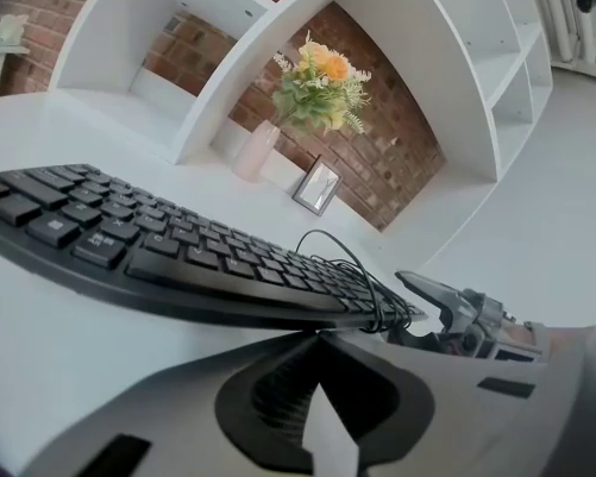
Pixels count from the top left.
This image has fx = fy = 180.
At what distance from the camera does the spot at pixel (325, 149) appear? ~55.1cm.
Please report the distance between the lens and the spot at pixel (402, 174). ~65.8cm.
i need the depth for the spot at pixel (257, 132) ~31.8cm.
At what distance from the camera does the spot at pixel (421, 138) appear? ~57.2cm.
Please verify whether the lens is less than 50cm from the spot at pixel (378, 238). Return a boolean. False
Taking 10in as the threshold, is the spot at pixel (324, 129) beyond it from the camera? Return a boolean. True
